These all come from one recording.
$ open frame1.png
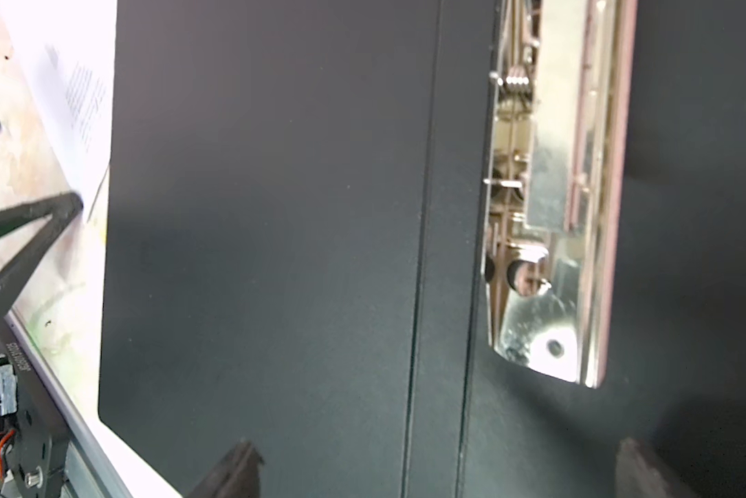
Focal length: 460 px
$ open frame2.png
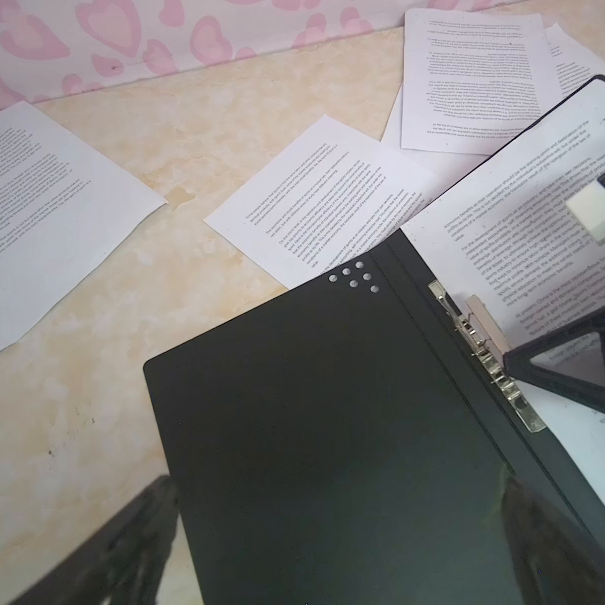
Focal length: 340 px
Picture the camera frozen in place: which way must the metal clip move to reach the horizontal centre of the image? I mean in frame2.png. Left
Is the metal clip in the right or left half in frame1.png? Right
